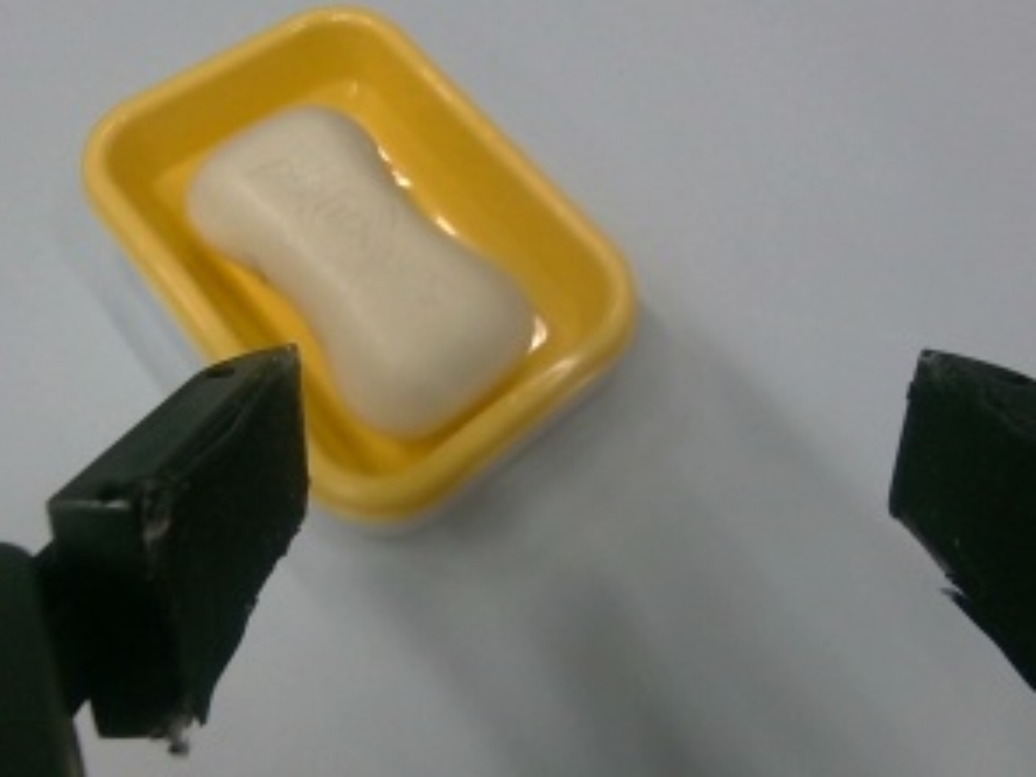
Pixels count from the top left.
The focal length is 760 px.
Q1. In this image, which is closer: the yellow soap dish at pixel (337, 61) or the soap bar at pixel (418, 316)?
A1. the soap bar

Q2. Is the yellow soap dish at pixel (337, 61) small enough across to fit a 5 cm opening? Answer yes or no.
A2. no

